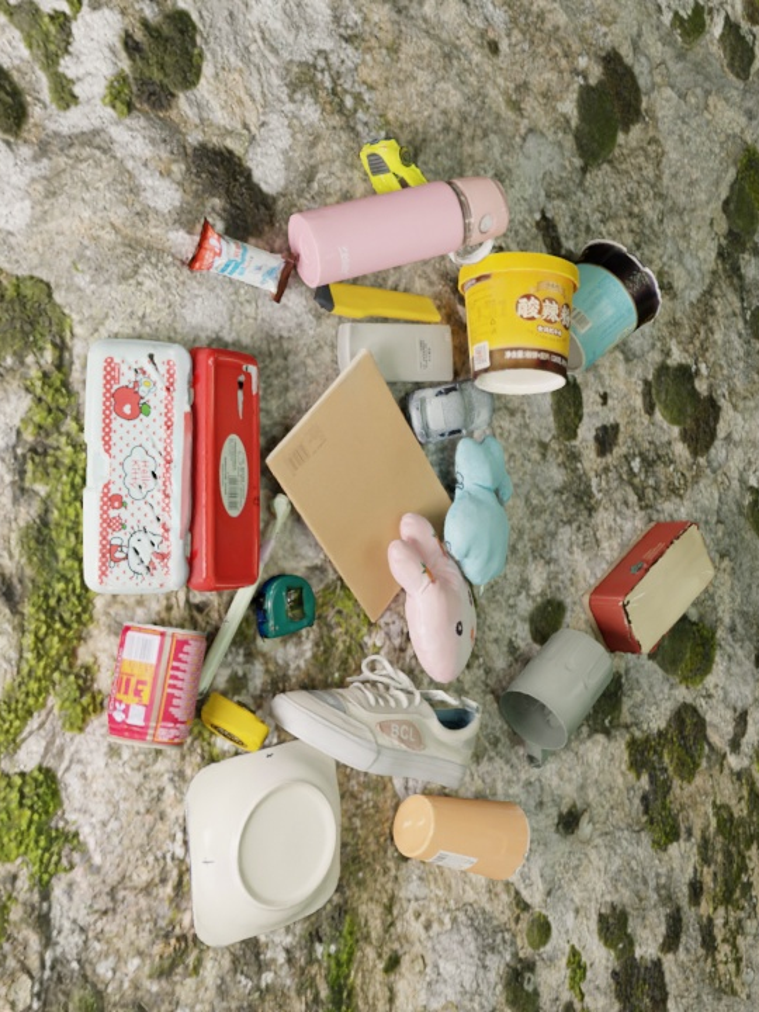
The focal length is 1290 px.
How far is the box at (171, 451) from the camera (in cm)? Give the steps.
Endpoints: (161, 341), (161, 592)
Physical size ≈ 20.2 cm
Apparent size = 592 − 341 = 251 px
Distance from the camera = focal length × physical size ÷ apparent size = 1290 × 20.2 ÷ 251 = 103.8 cm
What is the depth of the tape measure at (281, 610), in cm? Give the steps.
Endpoints: (284, 574), (284, 636)
Physical size ≈ 5.5 cm
Apparent size = 636 − 574 = 62 px
Distance from the camera = focal length × physical size ÷ apparent size = 1290 × 5.5 ÷ 62 = 114.4 cm
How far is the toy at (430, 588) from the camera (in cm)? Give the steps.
Endpoints: (405, 513), (454, 680)
Physical size ≈ 16.5 cm
Apparent size = √((454 − 405)² + (680 − 513)²) = 174 px
Distance from the camera = focal length × physical size ÷ apparent size = 1290 × 16.5 ÷ 174 = 122.3 cm
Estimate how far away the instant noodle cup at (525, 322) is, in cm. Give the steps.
Endpoints: (517, 251), (517, 395)
Physical size ≈ 14.1 cm
Apparent size = 395 − 251 = 144 px
Distance from the camera = focal length × physical size ÷ apparent size = 1290 × 14.1 ÷ 144 = 126.3 cm
